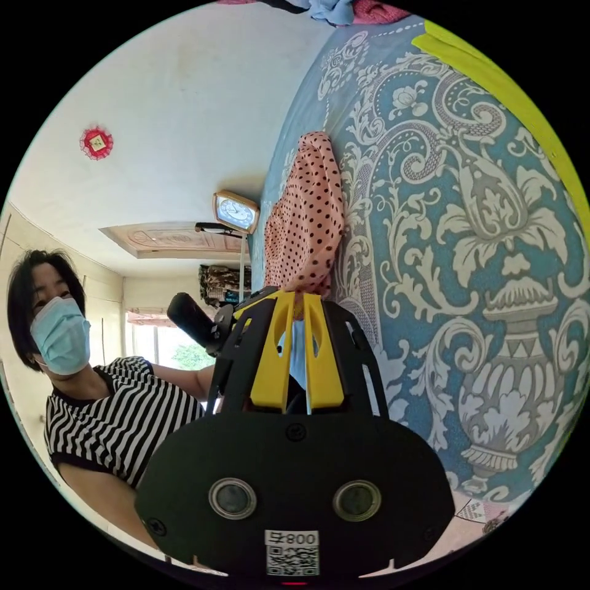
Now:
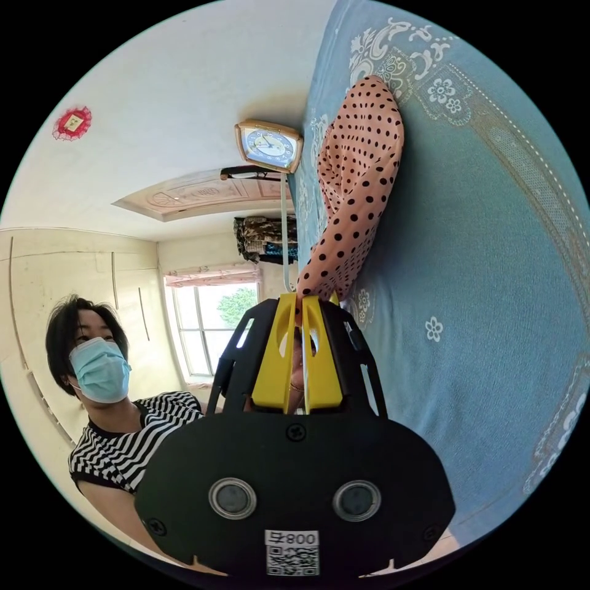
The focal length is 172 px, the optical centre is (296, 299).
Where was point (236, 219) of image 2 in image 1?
[201, 266]
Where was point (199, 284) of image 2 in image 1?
[159, 324]
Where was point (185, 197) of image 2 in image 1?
[161, 239]
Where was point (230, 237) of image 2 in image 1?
[194, 282]
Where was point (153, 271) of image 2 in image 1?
[117, 304]
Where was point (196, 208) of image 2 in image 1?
[167, 251]
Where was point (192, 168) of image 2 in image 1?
[174, 218]
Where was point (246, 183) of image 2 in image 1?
[215, 236]
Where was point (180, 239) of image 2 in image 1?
[147, 278]
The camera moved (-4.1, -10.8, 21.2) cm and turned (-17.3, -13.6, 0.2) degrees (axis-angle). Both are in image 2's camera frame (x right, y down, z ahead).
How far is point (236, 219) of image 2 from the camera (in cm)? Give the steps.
Same point in image 1: (201, 266)
Lens distortion: too large to triangulate
Estimated depth: about 187.1 cm
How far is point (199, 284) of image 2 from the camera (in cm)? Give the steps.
Same point in image 1: (159, 324)
Lens distortion: too large to triangulate
Estimated depth: about 256.6 cm
